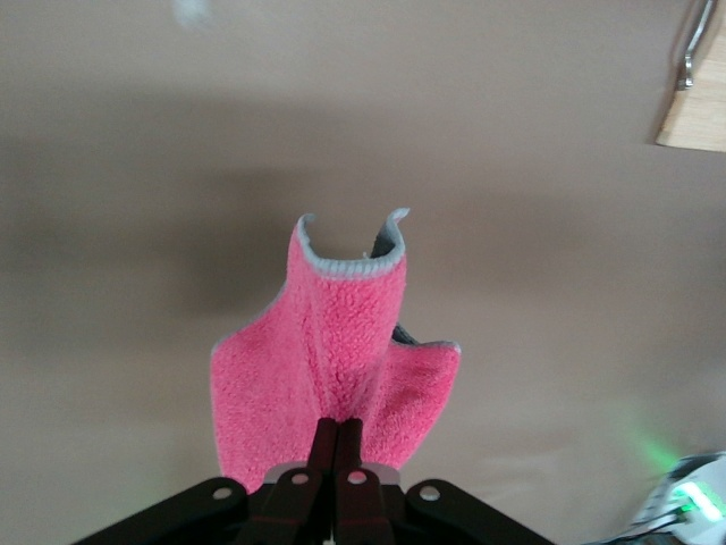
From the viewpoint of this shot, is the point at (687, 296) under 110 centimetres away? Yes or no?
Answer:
yes
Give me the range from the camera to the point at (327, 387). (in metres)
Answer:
0.158
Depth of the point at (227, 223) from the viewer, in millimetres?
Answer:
441
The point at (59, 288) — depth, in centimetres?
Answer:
43.0
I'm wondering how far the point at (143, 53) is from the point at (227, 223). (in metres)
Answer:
0.159
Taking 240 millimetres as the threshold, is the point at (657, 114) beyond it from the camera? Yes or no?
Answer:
yes
